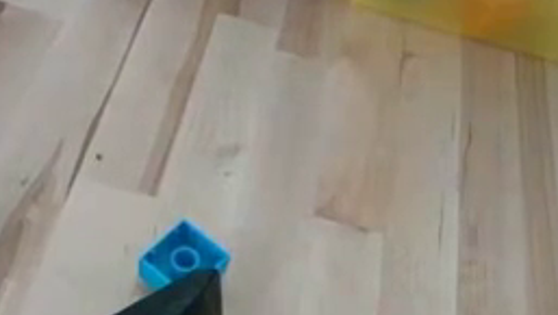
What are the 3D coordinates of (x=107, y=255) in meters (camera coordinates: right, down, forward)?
(-0.086, 0.050, 0.371)

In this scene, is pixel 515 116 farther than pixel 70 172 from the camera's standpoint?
Yes

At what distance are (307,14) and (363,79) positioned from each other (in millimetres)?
67

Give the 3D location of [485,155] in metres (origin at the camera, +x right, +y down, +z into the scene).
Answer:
(0.139, -0.001, 0.462)

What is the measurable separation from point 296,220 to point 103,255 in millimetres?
106

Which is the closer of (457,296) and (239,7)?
(457,296)

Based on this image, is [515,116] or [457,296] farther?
[515,116]

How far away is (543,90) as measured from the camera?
20.16 inches

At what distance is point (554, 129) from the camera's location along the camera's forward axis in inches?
19.26

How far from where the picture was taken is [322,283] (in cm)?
38.4

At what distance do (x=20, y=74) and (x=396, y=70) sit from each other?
0.24 meters

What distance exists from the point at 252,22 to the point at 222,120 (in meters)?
0.09

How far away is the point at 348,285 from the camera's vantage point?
38.6 centimetres

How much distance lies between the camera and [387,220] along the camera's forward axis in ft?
1.37

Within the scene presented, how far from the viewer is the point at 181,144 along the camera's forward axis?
0.42 meters

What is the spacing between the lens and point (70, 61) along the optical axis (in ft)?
1.45

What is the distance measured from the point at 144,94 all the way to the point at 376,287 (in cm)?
18.1

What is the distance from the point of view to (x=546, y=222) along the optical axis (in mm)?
437

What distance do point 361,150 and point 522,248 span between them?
118 mm

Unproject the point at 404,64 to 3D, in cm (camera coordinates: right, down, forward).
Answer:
(9.1, -6.7, 49.7)

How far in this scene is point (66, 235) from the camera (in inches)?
14.72
